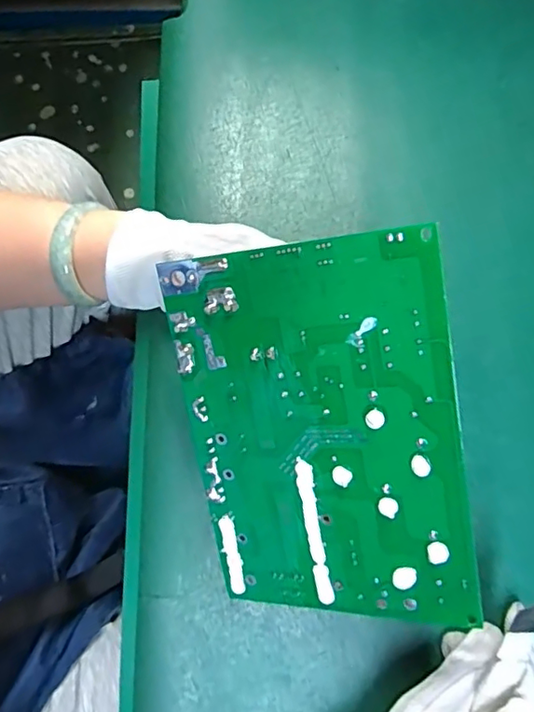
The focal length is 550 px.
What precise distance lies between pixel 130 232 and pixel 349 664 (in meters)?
0.29

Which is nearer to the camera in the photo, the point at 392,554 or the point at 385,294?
the point at 385,294

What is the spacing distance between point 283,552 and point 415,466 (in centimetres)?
9.2

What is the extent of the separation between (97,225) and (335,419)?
191 mm

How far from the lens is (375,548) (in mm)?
289

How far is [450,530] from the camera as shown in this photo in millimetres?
272

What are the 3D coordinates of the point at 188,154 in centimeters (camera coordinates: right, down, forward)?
(-5.7, -14.8, 38.7)

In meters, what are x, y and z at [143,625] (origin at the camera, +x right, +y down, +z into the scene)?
(-0.076, 0.160, 0.343)

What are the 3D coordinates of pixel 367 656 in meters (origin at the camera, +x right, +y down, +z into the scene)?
(0.059, 0.177, 0.348)

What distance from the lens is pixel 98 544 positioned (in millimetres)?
520

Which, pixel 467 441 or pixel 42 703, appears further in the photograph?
pixel 42 703

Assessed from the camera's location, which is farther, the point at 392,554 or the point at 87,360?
the point at 87,360

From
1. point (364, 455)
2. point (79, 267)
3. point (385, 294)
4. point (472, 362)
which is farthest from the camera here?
point (472, 362)

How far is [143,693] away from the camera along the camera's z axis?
338 millimetres

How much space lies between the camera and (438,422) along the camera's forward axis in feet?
0.84

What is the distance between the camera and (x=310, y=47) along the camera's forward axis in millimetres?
405

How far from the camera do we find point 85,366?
511 mm

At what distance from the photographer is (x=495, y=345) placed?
375 millimetres

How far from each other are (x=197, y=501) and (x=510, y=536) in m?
0.20

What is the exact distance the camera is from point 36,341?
0.46 metres

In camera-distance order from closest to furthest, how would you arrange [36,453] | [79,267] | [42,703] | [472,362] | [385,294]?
[385,294] < [79,267] < [472,362] < [42,703] < [36,453]

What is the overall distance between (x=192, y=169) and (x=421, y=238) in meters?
0.21

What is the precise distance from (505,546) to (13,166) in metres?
0.43
